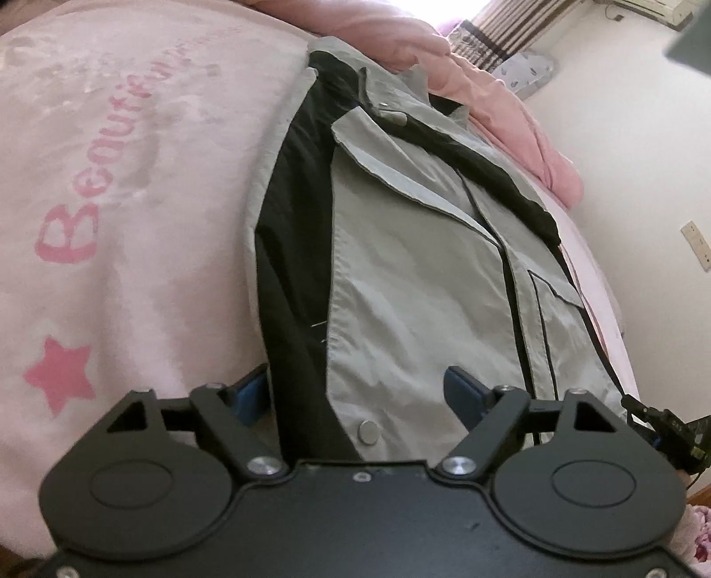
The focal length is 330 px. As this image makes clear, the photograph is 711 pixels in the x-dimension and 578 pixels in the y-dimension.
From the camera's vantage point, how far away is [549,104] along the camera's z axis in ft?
5.986

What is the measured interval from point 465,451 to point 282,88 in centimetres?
36.7

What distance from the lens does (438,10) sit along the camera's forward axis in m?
1.988

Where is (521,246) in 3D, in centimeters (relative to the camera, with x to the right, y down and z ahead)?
(21.6, -5.8, 43.4)

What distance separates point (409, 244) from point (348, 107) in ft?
0.640

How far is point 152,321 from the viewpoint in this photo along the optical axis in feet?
0.401

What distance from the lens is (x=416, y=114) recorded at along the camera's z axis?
0.453 m

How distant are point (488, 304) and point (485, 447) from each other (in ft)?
0.750

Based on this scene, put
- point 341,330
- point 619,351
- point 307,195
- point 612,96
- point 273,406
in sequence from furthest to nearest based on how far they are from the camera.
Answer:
point 612,96 > point 619,351 > point 307,195 > point 341,330 > point 273,406

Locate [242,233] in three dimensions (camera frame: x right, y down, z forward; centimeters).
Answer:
(-7.3, -3.1, 17.6)

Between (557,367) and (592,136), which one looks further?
(592,136)

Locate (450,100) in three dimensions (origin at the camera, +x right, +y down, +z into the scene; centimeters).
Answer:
(18.7, -43.8, 66.9)

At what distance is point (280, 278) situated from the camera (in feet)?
0.567

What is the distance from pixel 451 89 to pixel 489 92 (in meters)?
0.200

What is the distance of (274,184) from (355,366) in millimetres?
132

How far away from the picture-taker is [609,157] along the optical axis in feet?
4.610

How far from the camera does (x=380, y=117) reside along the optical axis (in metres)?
0.383

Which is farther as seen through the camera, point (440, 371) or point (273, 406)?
point (440, 371)

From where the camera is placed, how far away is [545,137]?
3.234 feet

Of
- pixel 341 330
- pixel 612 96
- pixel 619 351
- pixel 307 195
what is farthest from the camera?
pixel 612 96

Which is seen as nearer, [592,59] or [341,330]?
[341,330]

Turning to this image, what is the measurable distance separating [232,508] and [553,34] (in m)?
3.053

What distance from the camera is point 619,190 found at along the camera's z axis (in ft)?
4.392
